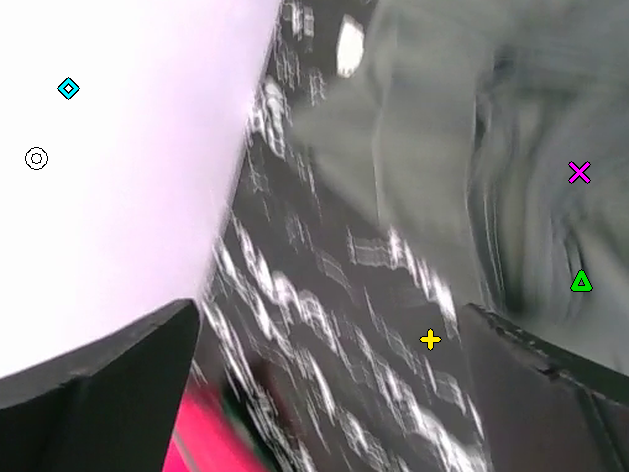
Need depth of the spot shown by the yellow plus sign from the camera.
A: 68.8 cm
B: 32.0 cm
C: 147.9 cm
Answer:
B
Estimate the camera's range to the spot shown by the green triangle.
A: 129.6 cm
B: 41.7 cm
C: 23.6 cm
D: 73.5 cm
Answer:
C
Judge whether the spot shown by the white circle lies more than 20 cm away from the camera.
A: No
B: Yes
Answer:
B
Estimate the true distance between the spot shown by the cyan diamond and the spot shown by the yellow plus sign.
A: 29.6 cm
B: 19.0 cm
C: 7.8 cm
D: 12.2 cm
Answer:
A
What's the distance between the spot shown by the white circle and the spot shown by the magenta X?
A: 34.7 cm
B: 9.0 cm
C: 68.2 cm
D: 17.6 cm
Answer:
A
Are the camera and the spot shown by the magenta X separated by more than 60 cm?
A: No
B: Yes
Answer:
A
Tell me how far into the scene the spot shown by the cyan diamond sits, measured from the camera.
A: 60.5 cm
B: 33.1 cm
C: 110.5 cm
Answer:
B
